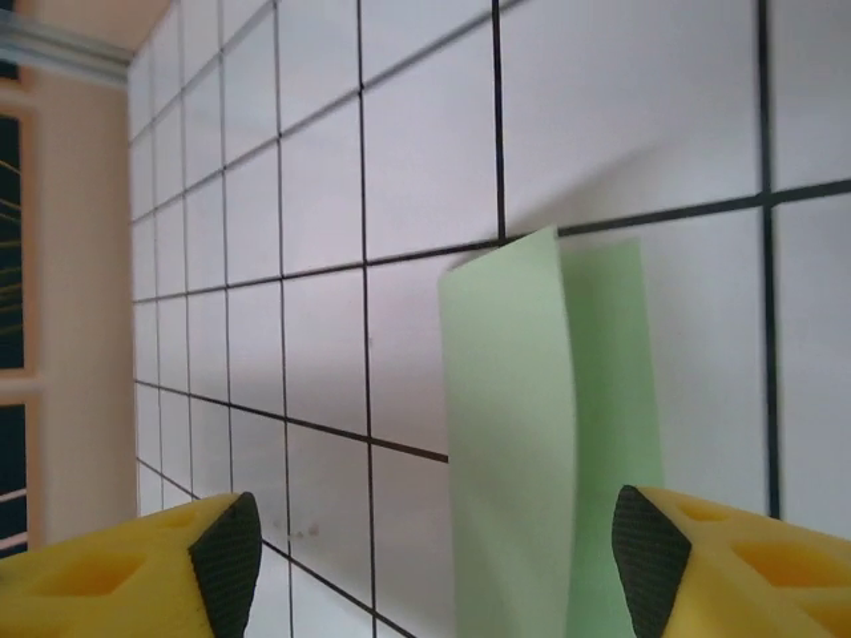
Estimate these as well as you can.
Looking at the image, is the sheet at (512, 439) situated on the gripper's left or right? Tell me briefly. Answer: Right!
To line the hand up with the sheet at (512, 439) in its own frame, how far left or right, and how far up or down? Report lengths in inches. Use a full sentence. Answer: Move the gripper 1.4 inches to the right and 2.8 inches down.
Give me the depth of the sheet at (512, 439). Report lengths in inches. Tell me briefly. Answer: Around 8.8 inches.
